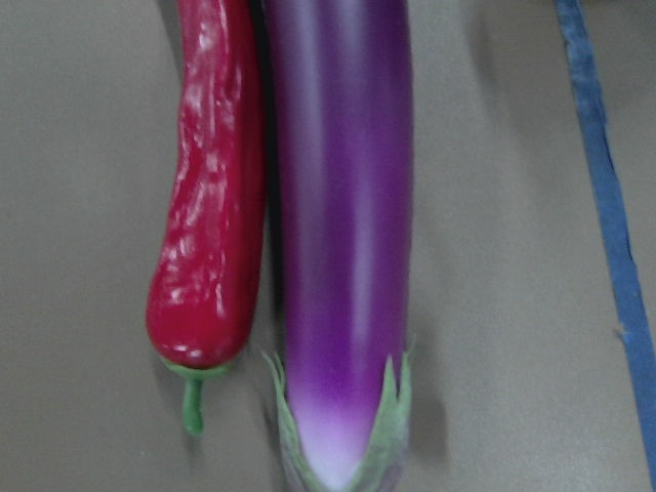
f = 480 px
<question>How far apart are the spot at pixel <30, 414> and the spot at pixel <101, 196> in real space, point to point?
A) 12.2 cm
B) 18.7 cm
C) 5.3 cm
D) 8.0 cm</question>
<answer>D</answer>
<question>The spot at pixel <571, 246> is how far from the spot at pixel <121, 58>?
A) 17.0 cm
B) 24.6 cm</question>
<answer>A</answer>
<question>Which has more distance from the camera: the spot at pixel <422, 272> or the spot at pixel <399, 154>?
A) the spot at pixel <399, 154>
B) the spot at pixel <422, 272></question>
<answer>B</answer>
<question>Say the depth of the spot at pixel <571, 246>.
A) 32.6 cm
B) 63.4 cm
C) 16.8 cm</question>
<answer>C</answer>
